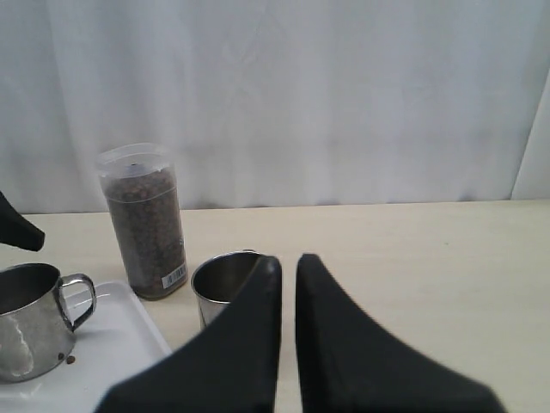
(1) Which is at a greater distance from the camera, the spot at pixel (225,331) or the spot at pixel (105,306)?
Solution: spot at pixel (105,306)
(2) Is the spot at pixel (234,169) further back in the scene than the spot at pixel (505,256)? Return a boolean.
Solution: true
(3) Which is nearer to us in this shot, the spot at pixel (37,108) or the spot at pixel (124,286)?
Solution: spot at pixel (124,286)
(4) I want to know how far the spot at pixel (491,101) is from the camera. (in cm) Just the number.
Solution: 62.8
